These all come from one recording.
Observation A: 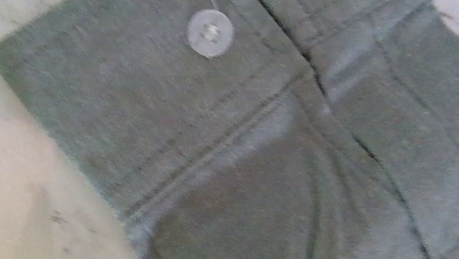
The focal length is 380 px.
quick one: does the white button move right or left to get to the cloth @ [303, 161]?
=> right
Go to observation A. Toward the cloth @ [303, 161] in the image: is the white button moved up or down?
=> down
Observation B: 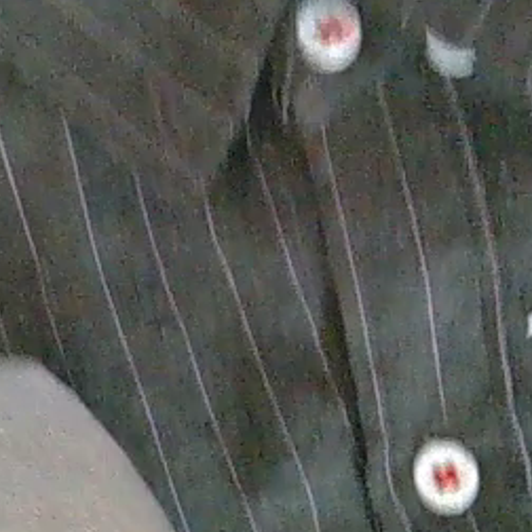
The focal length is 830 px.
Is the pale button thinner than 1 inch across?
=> yes
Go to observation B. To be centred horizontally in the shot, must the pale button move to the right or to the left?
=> left
